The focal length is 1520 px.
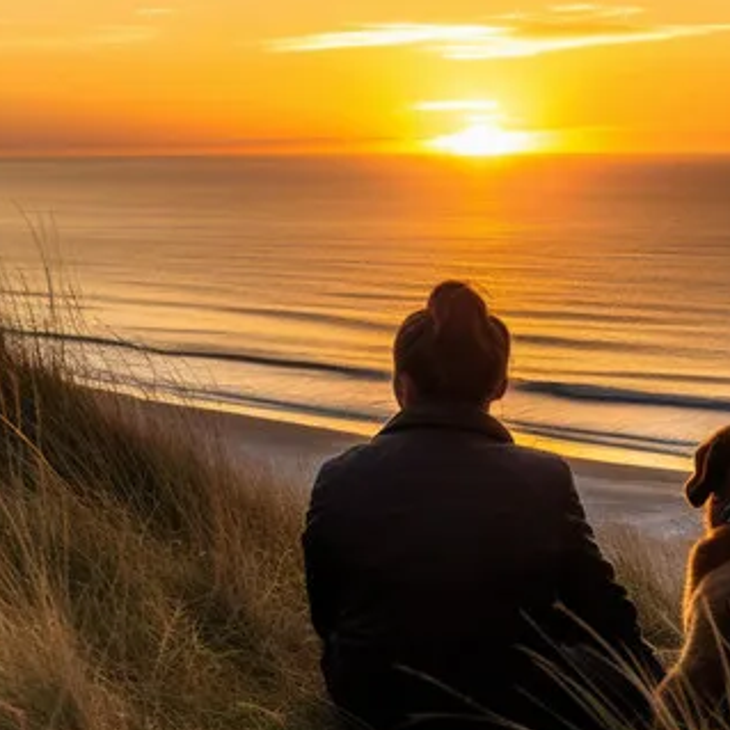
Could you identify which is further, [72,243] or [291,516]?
[72,243]

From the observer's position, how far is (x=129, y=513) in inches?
313

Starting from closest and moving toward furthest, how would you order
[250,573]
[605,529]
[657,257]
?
[250,573] → [605,529] → [657,257]

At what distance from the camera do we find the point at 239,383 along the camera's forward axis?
26635 millimetres

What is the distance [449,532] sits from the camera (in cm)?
538

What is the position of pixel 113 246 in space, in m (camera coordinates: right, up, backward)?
(-11.35, 5.38, -69.53)

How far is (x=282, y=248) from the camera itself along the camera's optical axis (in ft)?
218

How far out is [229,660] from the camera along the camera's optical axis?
6.42 metres

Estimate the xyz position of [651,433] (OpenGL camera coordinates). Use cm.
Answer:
(420, -101, -2221)

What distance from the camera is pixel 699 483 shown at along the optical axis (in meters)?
6.19

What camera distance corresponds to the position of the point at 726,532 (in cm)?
583

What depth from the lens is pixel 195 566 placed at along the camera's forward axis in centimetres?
721

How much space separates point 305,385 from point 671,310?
1748 centimetres

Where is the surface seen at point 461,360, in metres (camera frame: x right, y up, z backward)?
(0.35, 0.02, -5.47)

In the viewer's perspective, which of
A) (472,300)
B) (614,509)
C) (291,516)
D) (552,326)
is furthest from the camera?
(552,326)

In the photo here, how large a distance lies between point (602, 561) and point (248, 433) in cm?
1546

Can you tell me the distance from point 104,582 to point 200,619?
47cm

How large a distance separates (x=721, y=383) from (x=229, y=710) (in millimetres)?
22713

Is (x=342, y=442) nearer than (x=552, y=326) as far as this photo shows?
Yes

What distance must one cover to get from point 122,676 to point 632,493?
40.6 ft

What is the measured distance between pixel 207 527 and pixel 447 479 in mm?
2973

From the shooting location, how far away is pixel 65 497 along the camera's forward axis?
23.0ft

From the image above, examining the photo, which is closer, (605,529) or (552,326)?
(605,529)
